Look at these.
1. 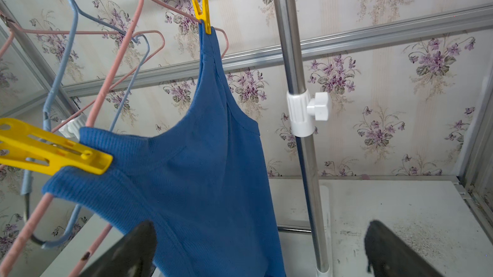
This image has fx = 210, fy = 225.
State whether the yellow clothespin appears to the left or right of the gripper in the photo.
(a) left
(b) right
a
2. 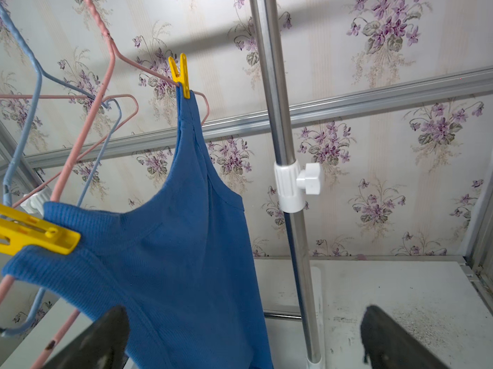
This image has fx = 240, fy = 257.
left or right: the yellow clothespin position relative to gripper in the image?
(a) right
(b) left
b
